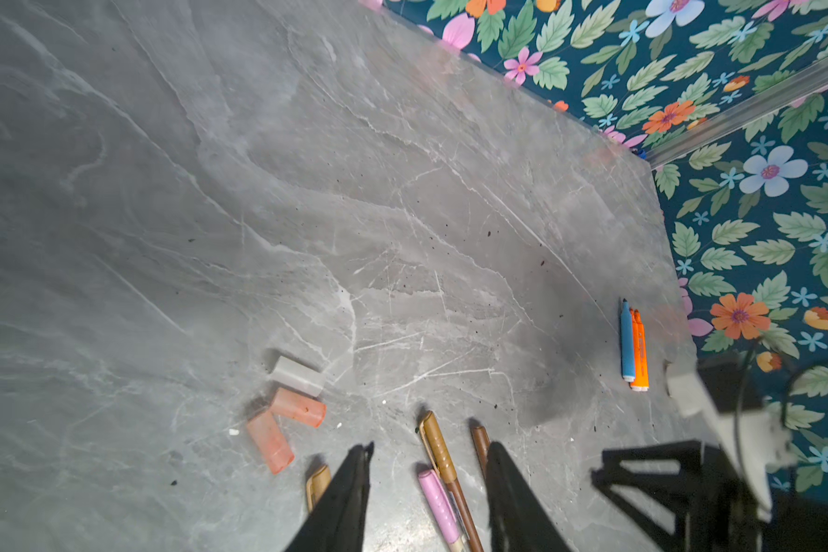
What's the left-right and up-down distance between where the gripper is pointing and the translucent pink cap in inches? Answer: right: 0.2 in, down: 6.7 in
If the hand keeps moving straight where it points, how far until the fingertips are level with the translucent pink cap in inches? Answer: 3.9 in
